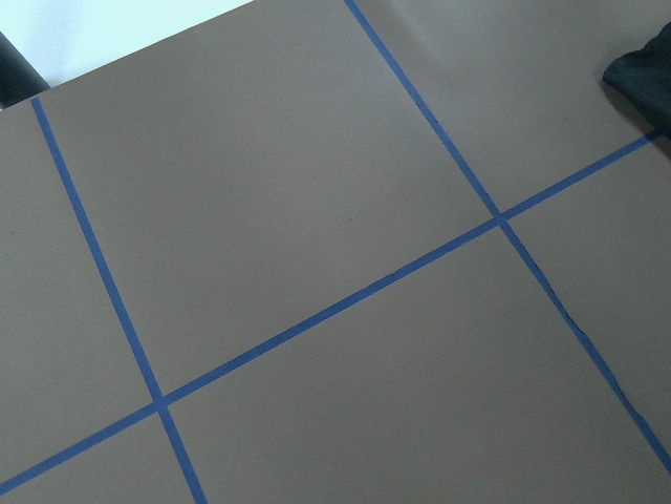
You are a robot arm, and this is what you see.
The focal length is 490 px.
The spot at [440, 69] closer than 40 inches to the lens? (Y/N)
Y

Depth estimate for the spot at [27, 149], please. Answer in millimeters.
566 millimeters

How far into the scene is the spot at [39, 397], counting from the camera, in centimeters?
48.6 centimeters

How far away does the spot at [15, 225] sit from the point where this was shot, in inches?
21.2 inches

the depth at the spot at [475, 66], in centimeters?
59.2 centimeters

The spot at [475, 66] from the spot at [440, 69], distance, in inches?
1.7 inches

